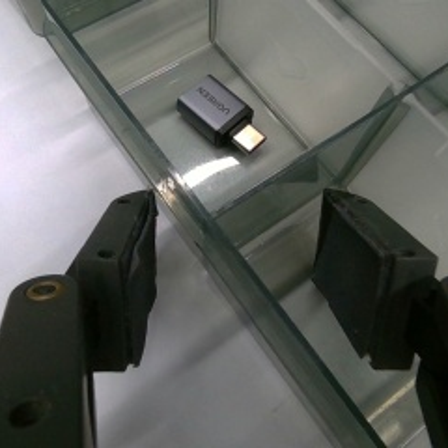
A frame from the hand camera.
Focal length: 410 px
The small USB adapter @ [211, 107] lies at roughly 5 in from the camera.
